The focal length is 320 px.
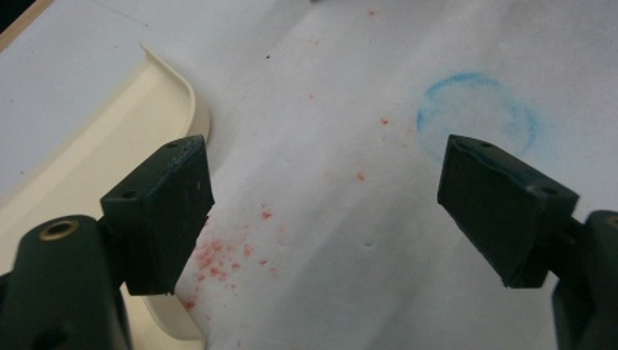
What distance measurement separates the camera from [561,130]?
12.2 cm

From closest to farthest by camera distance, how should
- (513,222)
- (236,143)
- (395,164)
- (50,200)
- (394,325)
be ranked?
(513,222)
(394,325)
(395,164)
(236,143)
(50,200)

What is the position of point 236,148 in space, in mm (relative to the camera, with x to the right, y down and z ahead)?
(-38, -14, 166)

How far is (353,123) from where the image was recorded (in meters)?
0.151

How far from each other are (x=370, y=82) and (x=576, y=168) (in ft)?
0.298

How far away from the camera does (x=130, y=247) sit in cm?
7.5

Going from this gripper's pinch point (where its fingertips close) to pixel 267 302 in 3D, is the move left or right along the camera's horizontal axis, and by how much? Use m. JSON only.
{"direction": "left", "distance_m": 0.022}

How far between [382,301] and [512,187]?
2.65 inches

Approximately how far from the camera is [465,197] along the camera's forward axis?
8.4 centimetres

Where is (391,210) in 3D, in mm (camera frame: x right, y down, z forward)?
(34, 14, 130)

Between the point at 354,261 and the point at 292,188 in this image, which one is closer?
the point at 354,261

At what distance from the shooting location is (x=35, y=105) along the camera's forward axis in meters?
0.242

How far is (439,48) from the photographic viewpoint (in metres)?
0.154

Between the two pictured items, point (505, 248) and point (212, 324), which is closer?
point (505, 248)

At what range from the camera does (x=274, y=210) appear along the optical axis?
14.5 cm

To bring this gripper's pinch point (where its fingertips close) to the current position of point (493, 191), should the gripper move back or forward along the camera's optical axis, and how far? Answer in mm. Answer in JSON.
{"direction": "back", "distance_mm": 33}

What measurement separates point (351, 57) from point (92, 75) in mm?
199

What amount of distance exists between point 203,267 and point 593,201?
0.509 feet

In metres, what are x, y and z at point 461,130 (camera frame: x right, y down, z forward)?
(0.065, -0.019, 0.134)

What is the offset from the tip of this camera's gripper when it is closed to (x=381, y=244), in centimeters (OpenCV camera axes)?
(2.4, 3.2, 1.8)

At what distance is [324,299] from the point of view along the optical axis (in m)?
0.123

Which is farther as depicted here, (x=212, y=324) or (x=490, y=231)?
(x=212, y=324)

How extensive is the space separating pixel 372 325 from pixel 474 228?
0.183 ft

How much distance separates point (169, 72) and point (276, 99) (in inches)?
2.62

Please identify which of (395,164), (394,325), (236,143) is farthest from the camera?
(236,143)

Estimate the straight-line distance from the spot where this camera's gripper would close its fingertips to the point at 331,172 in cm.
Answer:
3.7

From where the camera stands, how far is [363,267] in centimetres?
12.4
